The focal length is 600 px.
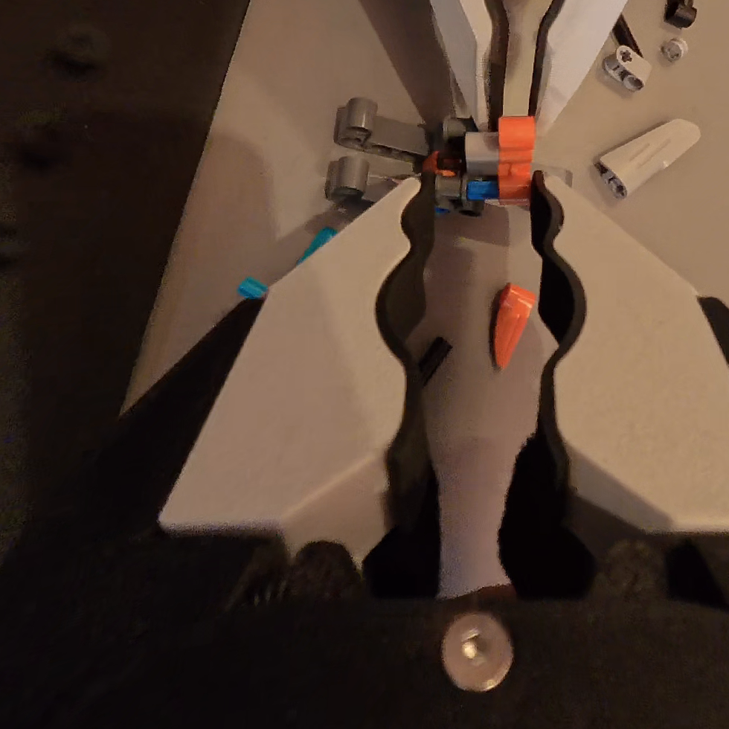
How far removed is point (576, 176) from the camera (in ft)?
0.563

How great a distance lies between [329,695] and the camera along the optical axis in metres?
0.055

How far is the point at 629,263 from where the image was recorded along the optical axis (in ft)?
0.305

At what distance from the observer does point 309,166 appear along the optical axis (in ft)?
0.521

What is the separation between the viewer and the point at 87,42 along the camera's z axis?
0.131 m

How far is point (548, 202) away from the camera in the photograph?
0.364ft

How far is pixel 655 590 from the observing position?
5.9 cm
